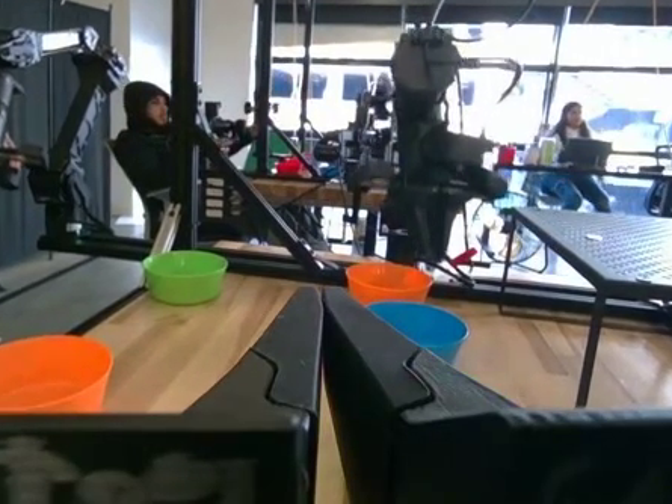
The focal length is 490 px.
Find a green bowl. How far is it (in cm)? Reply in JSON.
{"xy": [184, 272], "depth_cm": 72.6}
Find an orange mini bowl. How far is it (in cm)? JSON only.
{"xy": [40, 374], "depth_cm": 43.8}
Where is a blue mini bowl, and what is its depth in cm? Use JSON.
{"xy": [423, 331], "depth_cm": 54.0}
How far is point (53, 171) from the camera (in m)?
0.819
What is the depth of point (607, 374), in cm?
52.9
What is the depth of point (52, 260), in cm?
338.4
